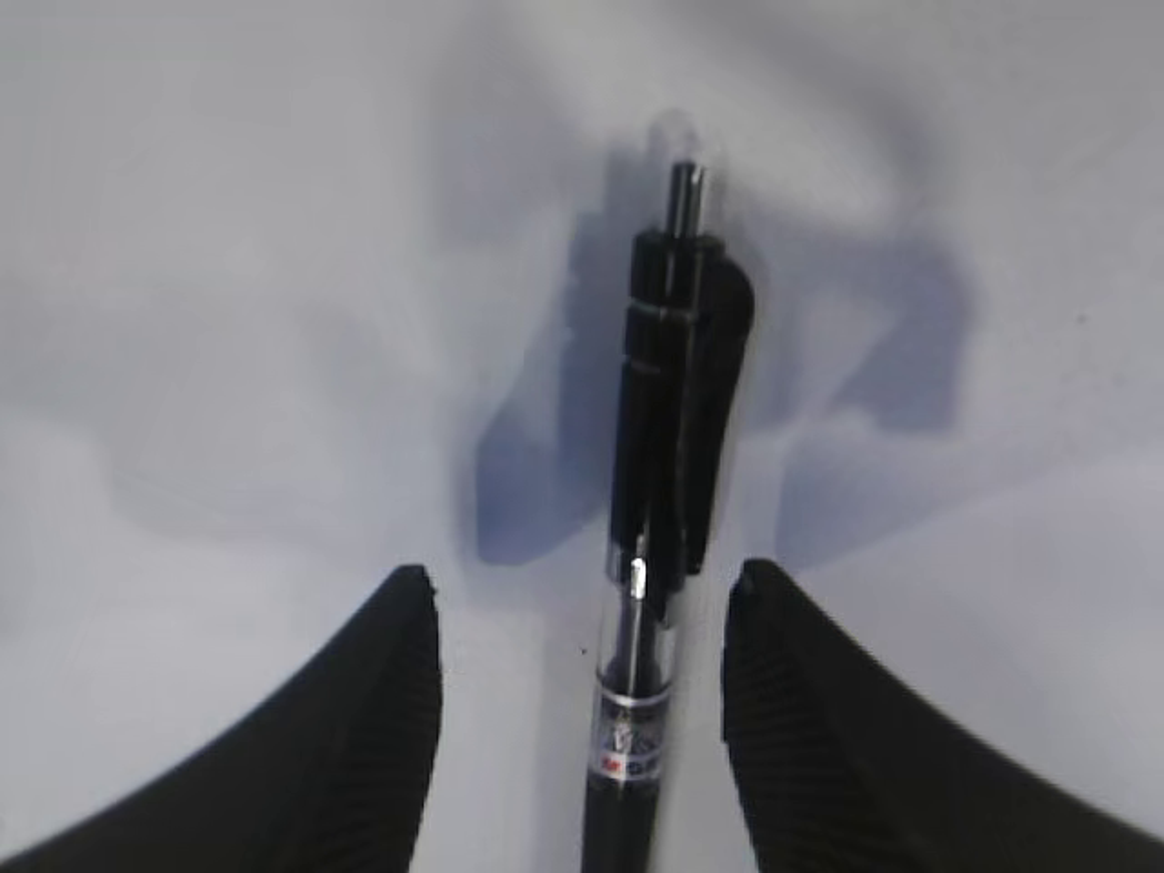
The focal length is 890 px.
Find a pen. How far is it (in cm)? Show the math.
Pixel: (659, 548)
Opposite edges: (611, 513), (712, 522)
Size in pixels = sqrt((712 - 611)^2 + (522 - 513)^2) = 101 px
Actual size: about 1.5 cm
Distance = focal length * actual size / size in pixels = 890 * 1.5 / 101 = 13.2 cm
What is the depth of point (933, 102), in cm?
10.8
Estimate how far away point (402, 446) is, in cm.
12.9
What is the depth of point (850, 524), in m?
0.130
